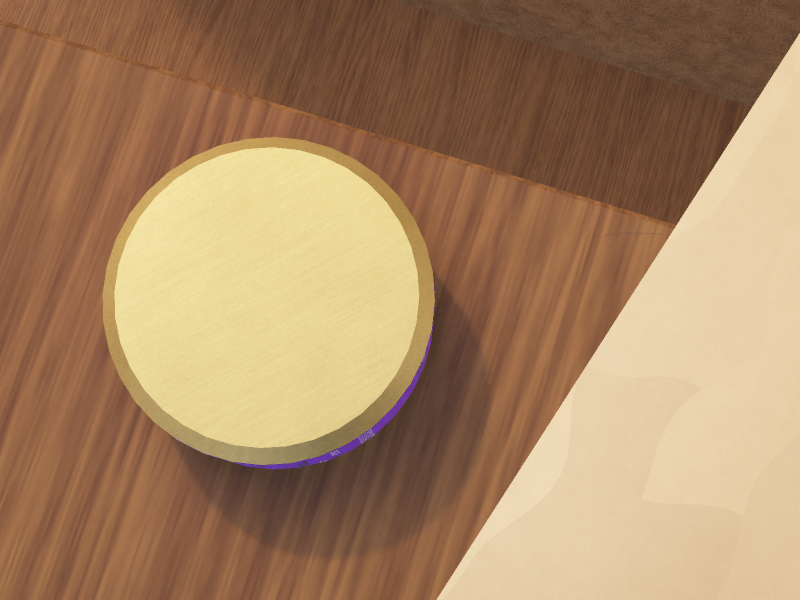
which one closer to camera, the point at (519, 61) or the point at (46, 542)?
the point at (46, 542)
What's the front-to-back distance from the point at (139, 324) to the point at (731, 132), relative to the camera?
about 82.8 centimeters
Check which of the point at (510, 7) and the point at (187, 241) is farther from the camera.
the point at (510, 7)
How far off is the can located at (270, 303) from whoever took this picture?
about 31.2 centimeters
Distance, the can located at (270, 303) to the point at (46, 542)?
about 9.4 centimeters
